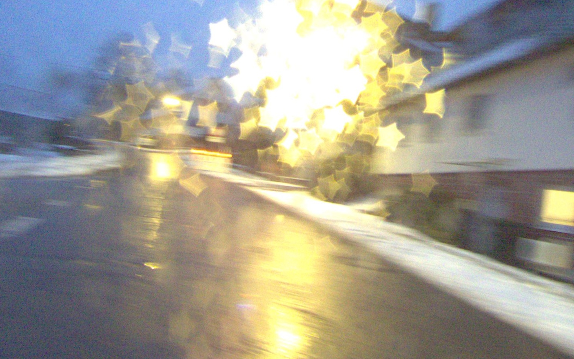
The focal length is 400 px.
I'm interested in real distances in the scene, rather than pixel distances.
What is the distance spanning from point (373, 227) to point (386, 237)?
3.78ft

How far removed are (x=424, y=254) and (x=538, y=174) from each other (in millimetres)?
3596

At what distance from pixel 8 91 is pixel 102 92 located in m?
46.7

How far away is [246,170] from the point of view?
29065 mm

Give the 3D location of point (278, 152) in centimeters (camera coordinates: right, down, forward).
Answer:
(-58, -166, 2539)

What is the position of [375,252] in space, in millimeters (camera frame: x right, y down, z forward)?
(1763, 1396, 8070)

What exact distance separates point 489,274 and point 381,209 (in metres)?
5.22

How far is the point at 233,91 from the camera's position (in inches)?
1047

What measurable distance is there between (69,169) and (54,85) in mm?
37832

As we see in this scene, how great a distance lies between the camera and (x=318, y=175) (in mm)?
16813

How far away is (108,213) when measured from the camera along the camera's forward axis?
840cm

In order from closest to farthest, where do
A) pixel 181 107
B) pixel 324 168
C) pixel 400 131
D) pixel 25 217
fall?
pixel 25 217
pixel 400 131
pixel 324 168
pixel 181 107

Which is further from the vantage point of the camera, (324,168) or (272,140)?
(272,140)

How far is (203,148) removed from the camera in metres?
26.5

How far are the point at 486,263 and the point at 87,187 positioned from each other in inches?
413

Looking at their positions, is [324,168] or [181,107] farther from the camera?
[181,107]

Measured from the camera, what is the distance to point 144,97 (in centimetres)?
7560

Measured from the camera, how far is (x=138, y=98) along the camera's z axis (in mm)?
75276

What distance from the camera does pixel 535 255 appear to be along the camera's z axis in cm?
830

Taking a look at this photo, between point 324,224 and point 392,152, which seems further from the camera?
point 392,152

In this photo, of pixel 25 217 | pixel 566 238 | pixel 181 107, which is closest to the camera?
pixel 25 217

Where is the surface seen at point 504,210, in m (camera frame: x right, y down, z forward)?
(5.30, 0.72, 9.85)

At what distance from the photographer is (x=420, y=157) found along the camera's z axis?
45.1ft
